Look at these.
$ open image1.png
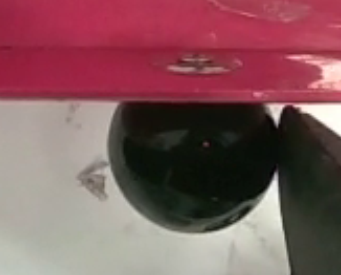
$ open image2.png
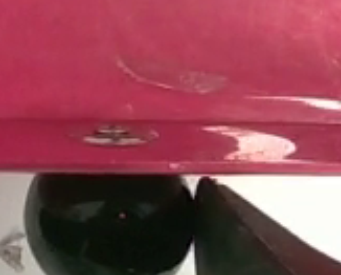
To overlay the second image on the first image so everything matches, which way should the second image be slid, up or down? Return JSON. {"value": "up"}
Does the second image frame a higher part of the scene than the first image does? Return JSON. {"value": "yes"}
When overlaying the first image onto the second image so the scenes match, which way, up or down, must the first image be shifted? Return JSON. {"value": "down"}
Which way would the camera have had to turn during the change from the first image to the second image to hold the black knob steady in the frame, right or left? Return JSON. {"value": "left"}
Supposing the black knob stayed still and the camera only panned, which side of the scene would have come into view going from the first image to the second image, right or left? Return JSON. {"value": "right"}
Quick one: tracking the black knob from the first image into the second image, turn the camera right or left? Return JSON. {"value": "left"}
